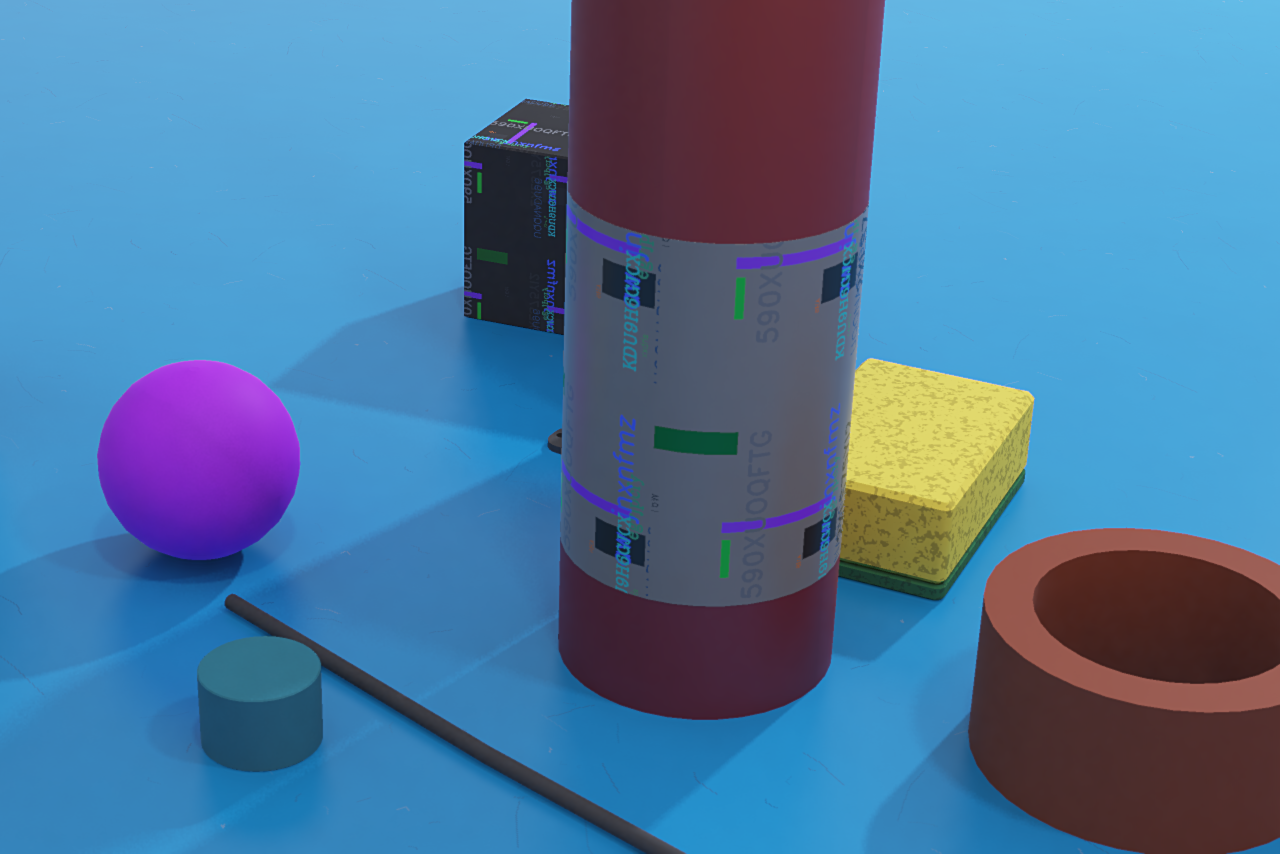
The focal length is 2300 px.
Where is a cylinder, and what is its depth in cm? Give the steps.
Position in the image: (260, 703)
Endpoints: (257, 636), (262, 771)
Size in the image = √((262 − 257)² + (771 − 636)²) = 135 px
Actual size ≈ 4.2 cm
Depth = focal length × actual size ÷ size in the image = 2300 × 4.2 ÷ 135 = 71.6 cm
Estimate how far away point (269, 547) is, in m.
0.79
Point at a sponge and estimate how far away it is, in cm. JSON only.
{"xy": [927, 474], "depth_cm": 77.1}
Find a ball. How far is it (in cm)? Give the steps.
Position in the image: (198, 459)
Endpoints: (97, 460), (299, 460)
Size in the image = 299 − 97 = 202 px
Actual size ≈ 6.5 cm
Depth = focal length × actual size ÷ size in the image = 2300 × 6.5 ÷ 202 = 74.0 cm
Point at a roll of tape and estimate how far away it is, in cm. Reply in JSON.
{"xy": [1125, 728], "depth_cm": 63.1}
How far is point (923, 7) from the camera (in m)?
1.42
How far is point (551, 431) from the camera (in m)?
0.87
